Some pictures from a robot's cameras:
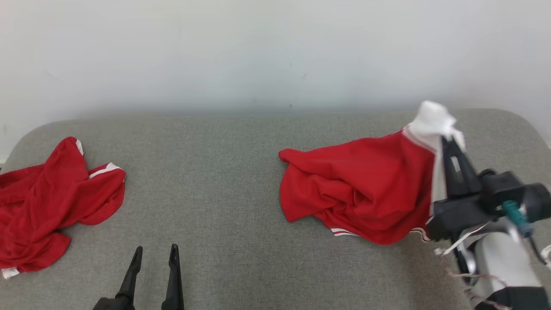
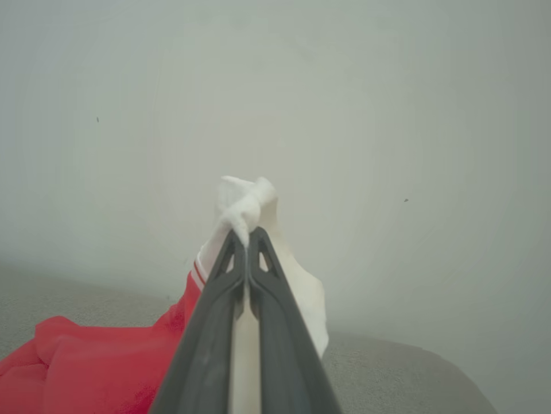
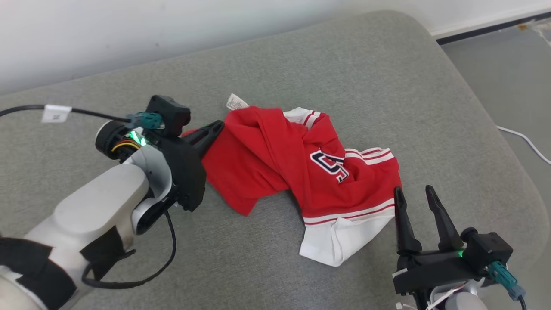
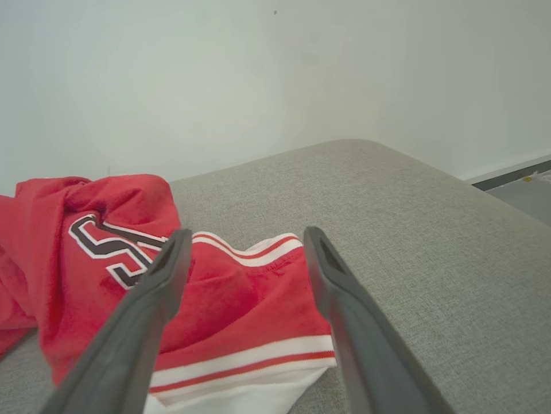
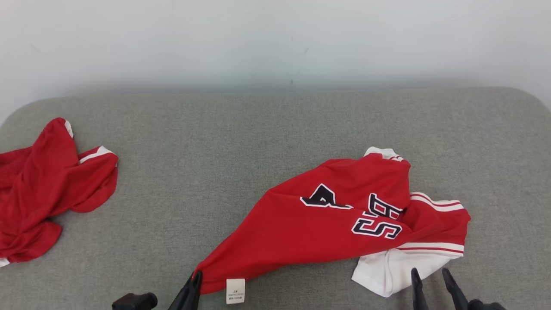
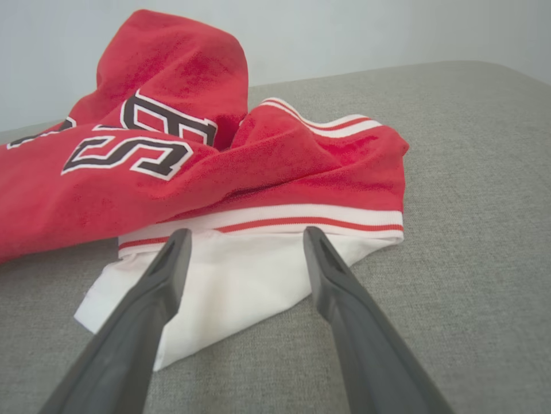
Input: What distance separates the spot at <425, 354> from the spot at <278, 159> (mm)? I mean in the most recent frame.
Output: 119 millimeters
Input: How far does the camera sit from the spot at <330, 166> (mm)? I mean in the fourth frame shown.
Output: Approximately 395 millimeters.
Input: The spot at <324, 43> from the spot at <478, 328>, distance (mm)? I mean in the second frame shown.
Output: My estimate is 615 millimeters.
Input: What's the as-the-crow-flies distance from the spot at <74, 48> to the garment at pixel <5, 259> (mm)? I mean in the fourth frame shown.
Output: They're about 438 millimeters apart.
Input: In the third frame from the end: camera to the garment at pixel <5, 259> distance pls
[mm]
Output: It's about 179 millimeters away.
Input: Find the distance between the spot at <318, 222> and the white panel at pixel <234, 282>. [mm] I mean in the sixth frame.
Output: The distance is about 60 millimeters.
